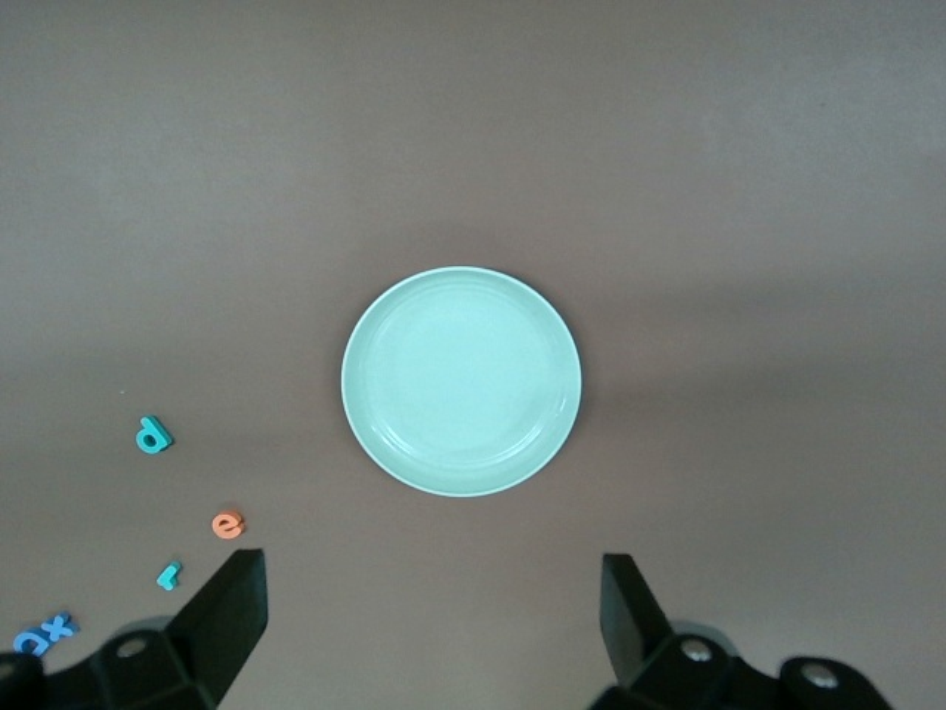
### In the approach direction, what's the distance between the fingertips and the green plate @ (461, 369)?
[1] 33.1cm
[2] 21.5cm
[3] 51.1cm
1

